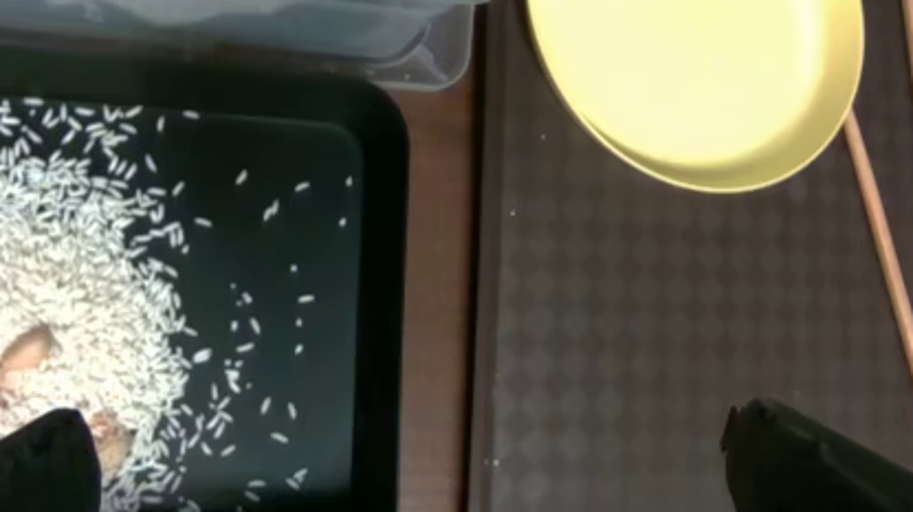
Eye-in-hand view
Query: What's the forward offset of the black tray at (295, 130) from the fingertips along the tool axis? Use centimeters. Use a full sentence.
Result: Projected onto the approach axis, the distance from the fingertips to the black tray at (295, 130) comes to 21.4 cm.
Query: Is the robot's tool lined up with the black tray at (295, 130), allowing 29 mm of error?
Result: no
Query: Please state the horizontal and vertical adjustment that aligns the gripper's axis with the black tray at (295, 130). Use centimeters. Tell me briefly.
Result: It's 4.7 cm left and 3.9 cm down.
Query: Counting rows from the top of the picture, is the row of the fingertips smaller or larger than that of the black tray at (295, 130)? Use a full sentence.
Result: The row number is larger for the fingertips.
